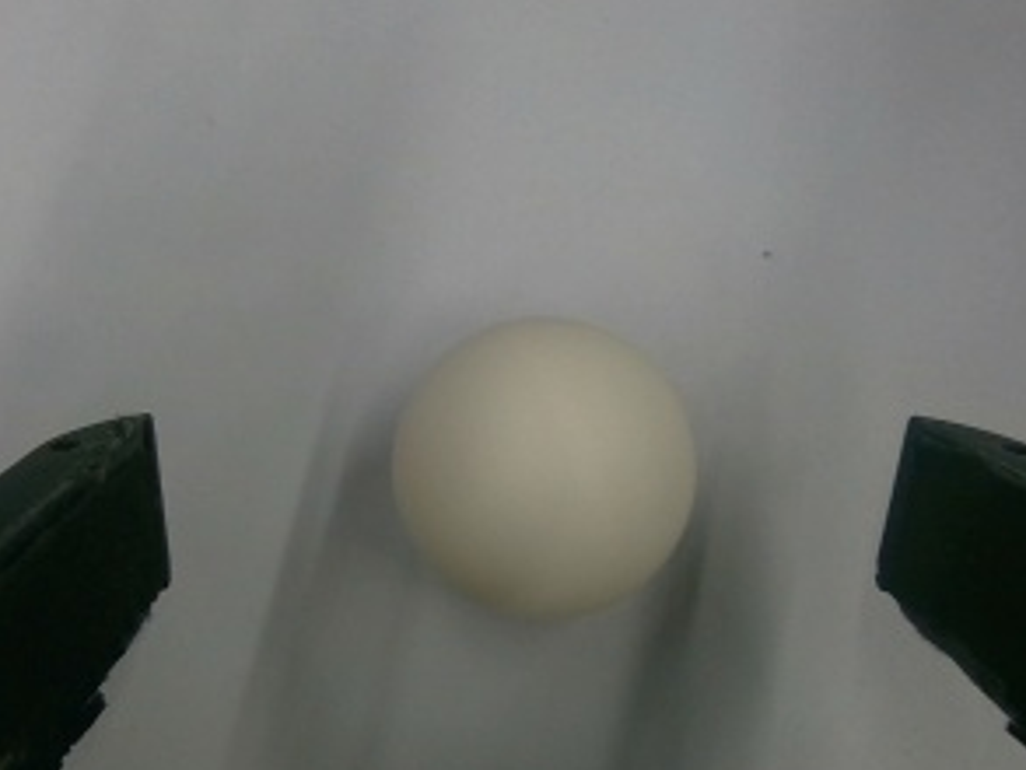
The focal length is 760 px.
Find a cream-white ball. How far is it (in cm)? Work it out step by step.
Pixel: (548, 463)
Edge pixels: (393, 469), (695, 469)
Size in pixels = 695 - 393 = 302 px
Actual size ≈ 3.8 cm
Distance = focal length × actual size / size in pixels = 760 × 3.8 / 302 = 9.6 cm
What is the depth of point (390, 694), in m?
0.120
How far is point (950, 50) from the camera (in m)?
0.137
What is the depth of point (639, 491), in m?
0.091
